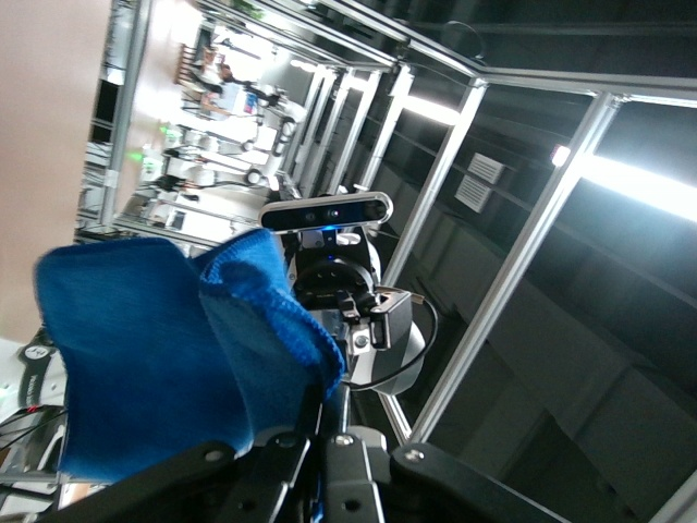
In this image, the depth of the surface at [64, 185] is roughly 4 feet.
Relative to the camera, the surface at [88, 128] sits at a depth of 4 feet.
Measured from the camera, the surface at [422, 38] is 4 feet away.
